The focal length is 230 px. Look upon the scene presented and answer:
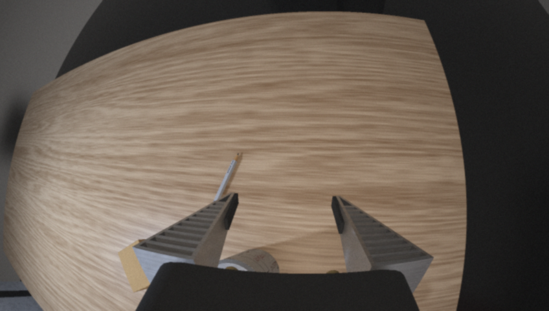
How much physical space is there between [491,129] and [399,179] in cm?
162.0

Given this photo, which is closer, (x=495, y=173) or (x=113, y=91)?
(x=113, y=91)

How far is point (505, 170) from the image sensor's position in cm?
100.1

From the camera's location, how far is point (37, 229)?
45.2cm

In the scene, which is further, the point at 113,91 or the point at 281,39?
the point at 113,91

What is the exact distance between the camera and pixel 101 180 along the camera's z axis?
42.7 centimetres

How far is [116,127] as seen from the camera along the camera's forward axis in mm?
461

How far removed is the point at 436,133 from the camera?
1.052 feet

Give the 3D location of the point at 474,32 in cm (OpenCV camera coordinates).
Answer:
(194.3, -119.6, 132.8)

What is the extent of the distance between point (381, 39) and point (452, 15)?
7.070ft

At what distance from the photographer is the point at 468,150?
3.645ft

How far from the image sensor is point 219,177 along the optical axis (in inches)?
14.62

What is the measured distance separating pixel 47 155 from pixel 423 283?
111.5cm

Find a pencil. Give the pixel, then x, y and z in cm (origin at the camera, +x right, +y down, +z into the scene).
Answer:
[226,178], at (-7.7, 3.7, 35.9)

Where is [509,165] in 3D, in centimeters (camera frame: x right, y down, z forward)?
(170.8, 7.3, 99.9)

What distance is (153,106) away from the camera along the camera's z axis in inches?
17.69

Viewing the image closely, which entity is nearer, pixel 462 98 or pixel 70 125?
pixel 70 125

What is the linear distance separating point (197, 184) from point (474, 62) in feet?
7.18
